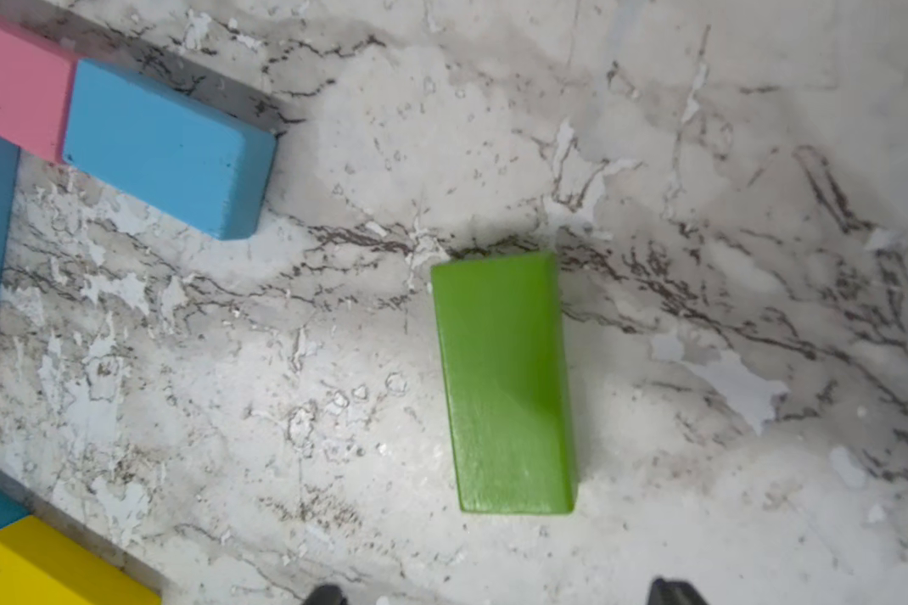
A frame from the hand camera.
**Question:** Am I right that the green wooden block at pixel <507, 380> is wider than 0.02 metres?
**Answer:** yes

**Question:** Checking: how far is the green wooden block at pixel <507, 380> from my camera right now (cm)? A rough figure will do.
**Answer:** 14 centimetres

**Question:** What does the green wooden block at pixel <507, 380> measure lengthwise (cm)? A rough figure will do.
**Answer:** 6 centimetres

